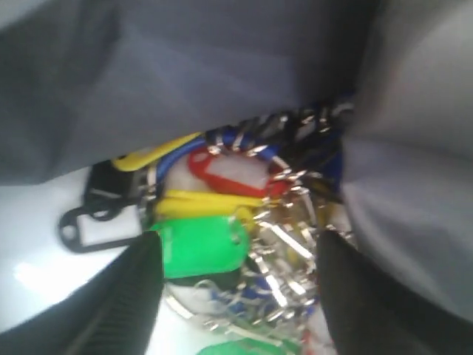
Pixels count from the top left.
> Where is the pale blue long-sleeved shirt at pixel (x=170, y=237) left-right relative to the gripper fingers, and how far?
no pale blue long-sleeved shirt in this image
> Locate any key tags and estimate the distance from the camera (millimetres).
(x=203, y=245), 155 mm
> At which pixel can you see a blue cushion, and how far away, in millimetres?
blue cushion not found
